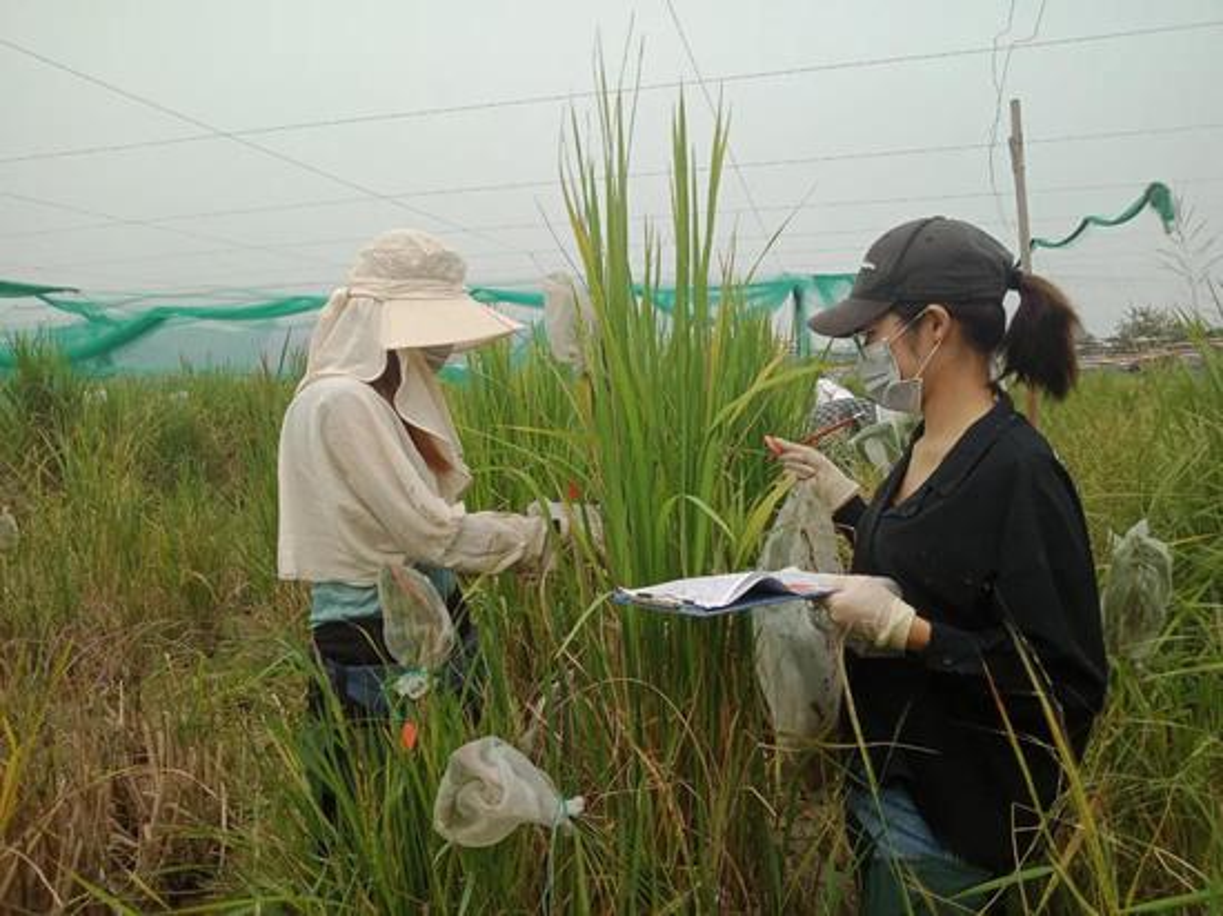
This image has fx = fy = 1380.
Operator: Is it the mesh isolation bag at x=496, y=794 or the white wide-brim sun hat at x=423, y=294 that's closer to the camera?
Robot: the mesh isolation bag
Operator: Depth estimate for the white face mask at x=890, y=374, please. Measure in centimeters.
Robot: 181.2 cm
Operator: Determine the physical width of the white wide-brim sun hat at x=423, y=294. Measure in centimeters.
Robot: 25.8 cm
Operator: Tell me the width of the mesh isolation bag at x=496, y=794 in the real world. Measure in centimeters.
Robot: 12.1 cm
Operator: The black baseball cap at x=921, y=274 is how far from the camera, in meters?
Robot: 1.752 m
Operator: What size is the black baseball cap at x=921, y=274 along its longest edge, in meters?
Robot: 0.269 m
